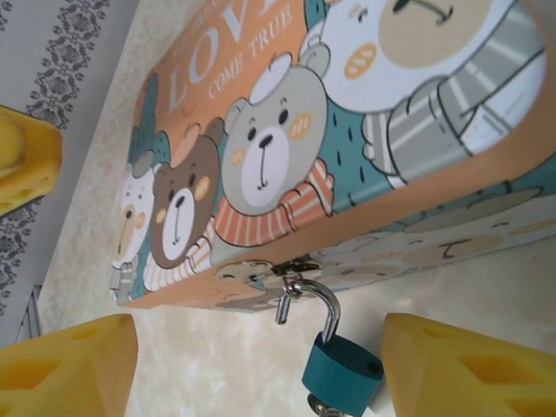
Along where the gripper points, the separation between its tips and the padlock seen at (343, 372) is 1.6 centimeters.
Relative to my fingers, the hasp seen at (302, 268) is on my right.
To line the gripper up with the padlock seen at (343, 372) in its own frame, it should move 2.8 centimeters right and 3.5 centimeters down.
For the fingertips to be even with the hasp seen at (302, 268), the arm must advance 2.6 centimeters.
